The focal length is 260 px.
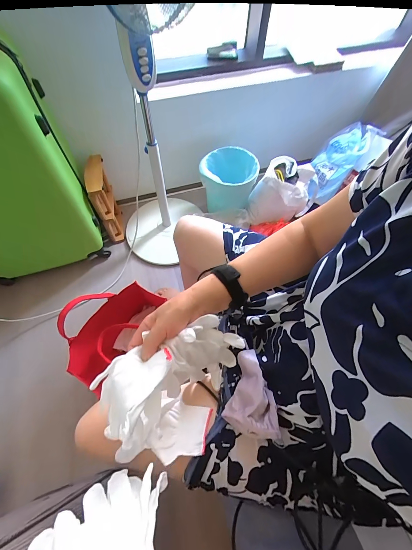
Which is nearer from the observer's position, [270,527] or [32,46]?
[270,527]

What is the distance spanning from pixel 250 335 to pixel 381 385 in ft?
1.074

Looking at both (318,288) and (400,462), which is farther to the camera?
(318,288)

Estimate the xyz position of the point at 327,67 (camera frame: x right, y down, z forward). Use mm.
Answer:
(502, -851, 1066)

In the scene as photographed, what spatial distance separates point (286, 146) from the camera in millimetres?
1370

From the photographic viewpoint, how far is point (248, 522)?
0.420 metres

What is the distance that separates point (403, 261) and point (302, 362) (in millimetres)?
198

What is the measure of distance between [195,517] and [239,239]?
2.430 feet

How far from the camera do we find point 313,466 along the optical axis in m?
0.329

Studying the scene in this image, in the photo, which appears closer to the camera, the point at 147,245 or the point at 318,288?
the point at 318,288

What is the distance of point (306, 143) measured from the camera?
1.336 m

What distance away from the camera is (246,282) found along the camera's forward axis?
38.8 cm

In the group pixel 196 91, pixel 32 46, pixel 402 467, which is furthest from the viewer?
pixel 196 91

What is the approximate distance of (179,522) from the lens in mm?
674

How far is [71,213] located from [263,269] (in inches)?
30.86

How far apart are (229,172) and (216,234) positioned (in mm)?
569

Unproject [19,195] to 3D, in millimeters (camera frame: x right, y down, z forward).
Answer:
(-549, -234, 760)

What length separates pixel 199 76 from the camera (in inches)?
38.47

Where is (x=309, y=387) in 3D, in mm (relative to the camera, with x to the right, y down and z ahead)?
(133, 144, 331)

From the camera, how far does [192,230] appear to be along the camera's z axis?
0.640 metres

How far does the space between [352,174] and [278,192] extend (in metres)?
0.351

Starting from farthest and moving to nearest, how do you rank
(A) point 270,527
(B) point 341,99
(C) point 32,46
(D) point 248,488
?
(B) point 341,99, (C) point 32,46, (A) point 270,527, (D) point 248,488

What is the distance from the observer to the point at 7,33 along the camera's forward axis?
0.526 metres
